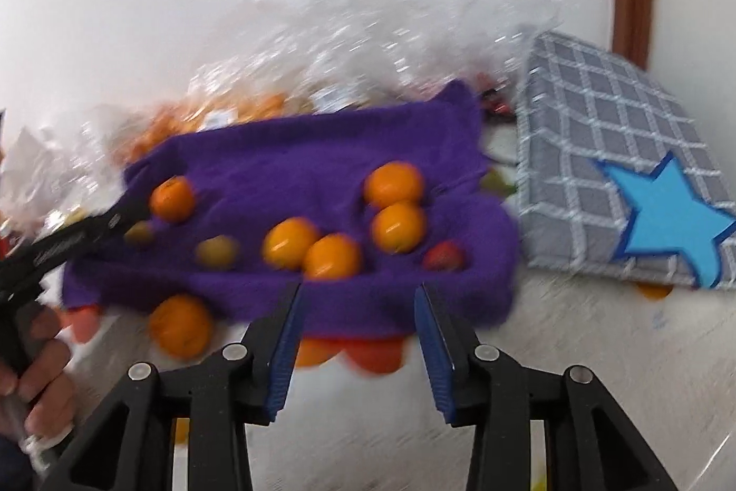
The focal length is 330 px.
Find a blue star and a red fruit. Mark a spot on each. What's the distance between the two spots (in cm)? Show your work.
Blue star: pixel (633, 177), depth: about 20.4 cm
Red fruit: pixel (442, 256), depth: about 18.7 cm
Offset across the image: about 19.3 cm
Depth offset = 20.4 - 18.7 = 1.7 cm
Straight-line distance = sqrt(offset across the image^2 + depth offset^2) = sqrt(19.3^2 + 1.7^2) = 19.4 cm
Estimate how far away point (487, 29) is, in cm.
26.3
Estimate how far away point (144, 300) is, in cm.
19.3
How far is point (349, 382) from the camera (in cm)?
15.6
